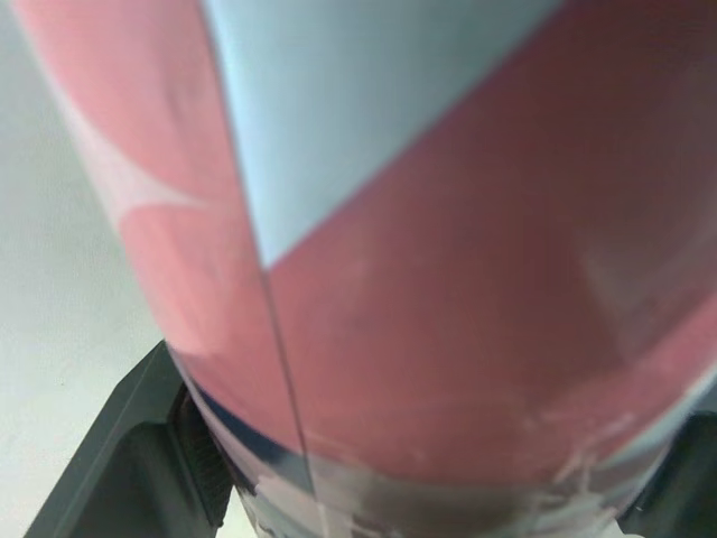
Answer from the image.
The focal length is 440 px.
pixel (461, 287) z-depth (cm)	5
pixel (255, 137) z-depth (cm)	5
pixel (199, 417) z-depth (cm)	6
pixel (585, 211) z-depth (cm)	5
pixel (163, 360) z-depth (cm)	6
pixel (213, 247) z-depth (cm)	5
